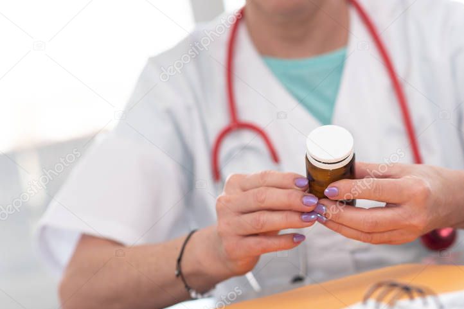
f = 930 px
How far off is the amber pill bottle at pixel (329, 158) from the spot at (453, 24)?

15.8 inches

Depth-wise, the black beaded bracelet at pixel (180, 270) or the spot at (279, 191): which comes first?

the spot at (279, 191)

Which of these two is further from the camera: the amber pill bottle at pixel (329, 158), the spot at (382, 80)?

the spot at (382, 80)

Quick one: depth of the spot at (86, 297)?

37.7 inches

What's the depth of the spot at (453, 24) in this frame?

42.4 inches

How much is the distance from the spot at (279, 191) to the black beaded bracelet at pixel (180, 270)?

7.0 inches

